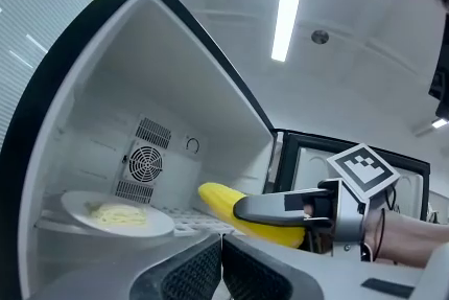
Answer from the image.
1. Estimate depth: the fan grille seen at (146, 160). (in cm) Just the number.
33
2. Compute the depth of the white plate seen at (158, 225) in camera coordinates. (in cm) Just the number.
19
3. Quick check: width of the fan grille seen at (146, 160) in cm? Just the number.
8
